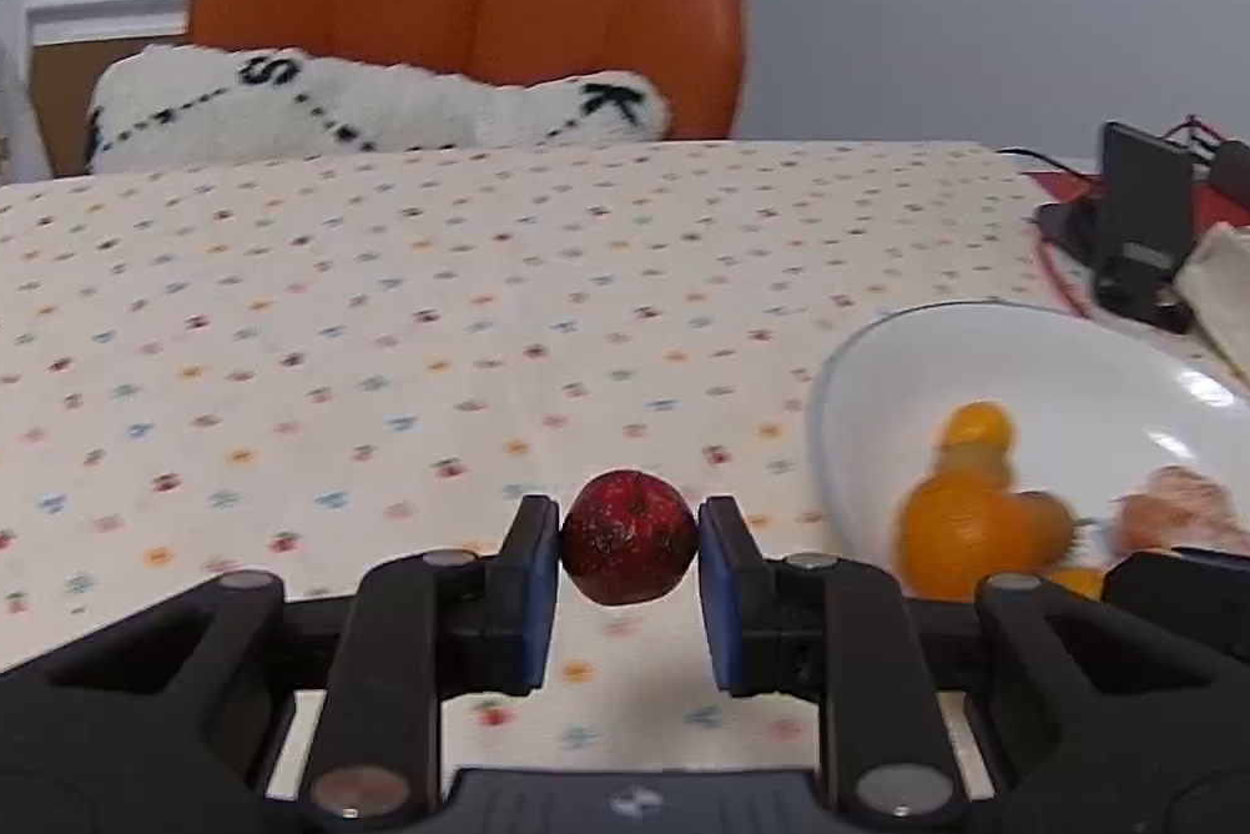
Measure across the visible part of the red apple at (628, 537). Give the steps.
Real size ≈ 2.2 cm
Edge pixels: (628, 470), (628, 606)
Size in the image = 606 − 470 = 136 px
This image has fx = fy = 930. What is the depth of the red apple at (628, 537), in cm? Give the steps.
Distance = focal length × real size ÷ size in the image = 930 × 2.2 ÷ 136 = 15.0 cm
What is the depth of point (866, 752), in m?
0.065
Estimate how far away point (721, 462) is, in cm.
30.2
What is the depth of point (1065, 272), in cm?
46.7
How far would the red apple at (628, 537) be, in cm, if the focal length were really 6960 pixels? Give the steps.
Distance = focal length × real size ÷ size in the image = 6960 × 2.2 ÷ 136 = 112.6 cm
